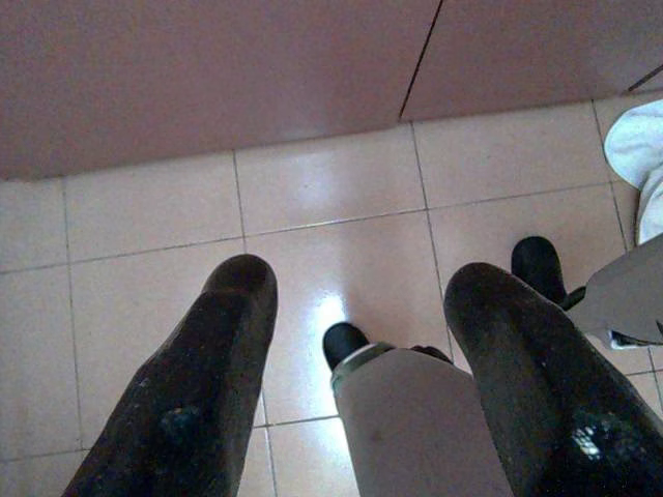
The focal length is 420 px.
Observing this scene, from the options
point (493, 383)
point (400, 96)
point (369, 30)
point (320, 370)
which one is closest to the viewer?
point (493, 383)

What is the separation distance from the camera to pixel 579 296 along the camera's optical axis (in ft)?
1.574

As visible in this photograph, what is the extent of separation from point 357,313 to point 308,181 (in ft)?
0.734

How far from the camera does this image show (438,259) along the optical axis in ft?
2.187

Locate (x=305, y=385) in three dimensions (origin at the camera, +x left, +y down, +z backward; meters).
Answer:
(0.047, 0.214, -0.643)

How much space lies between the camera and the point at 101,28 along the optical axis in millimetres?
352

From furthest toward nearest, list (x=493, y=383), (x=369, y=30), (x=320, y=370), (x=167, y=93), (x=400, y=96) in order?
(x=320, y=370) > (x=400, y=96) > (x=167, y=93) > (x=369, y=30) > (x=493, y=383)

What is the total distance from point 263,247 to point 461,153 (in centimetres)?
35.5

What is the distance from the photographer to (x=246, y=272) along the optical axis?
0.090 metres

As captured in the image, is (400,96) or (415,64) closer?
(415,64)

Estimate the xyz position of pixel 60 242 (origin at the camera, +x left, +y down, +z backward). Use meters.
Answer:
(0.445, -0.008, -0.667)

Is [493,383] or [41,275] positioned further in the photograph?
[41,275]

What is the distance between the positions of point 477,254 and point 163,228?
50.4 cm

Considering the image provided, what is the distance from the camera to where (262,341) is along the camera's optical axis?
0.086m

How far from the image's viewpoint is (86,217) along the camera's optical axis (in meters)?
0.669

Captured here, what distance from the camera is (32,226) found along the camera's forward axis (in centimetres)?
67.0

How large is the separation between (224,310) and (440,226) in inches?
24.71

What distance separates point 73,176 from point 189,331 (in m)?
0.740

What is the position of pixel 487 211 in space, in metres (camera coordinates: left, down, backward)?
(-0.243, -0.057, -0.665)

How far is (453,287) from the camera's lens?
0.326ft

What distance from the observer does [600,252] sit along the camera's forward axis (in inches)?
25.74

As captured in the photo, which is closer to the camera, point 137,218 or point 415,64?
point 415,64

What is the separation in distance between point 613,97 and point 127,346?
873mm
